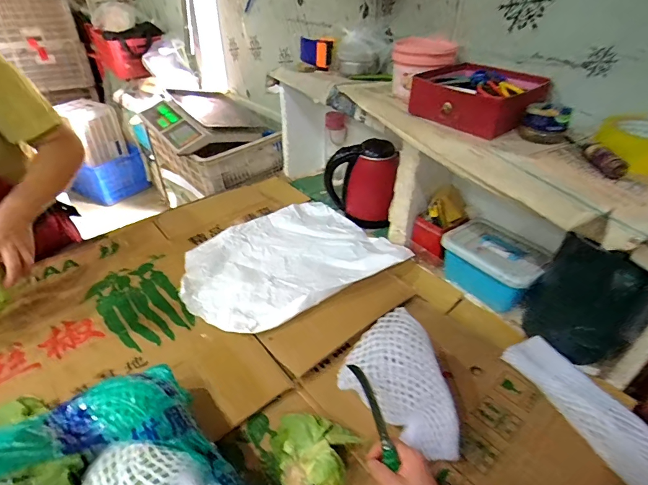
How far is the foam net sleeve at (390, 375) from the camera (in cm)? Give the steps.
Edges: (345, 358), (459, 453)
Real span ≈ 22.2 cm
Span in the image = √((459 - 345)² + (453 - 358)²) = 148 px
Focal length ≈ 370 px
Depth = focal length · real span / span in the image = 370 · 22.2 / 148 = 55.5 cm
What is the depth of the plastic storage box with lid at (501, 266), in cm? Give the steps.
Edges: (446, 232), (529, 287)
Real span ≈ 21.4 cm
Span in the image = √((529 - 446)² + (287 - 232)²) = 100 px
Depth = focal length · real span / span in the image = 370 · 21.4 / 100 = 79.2 cm
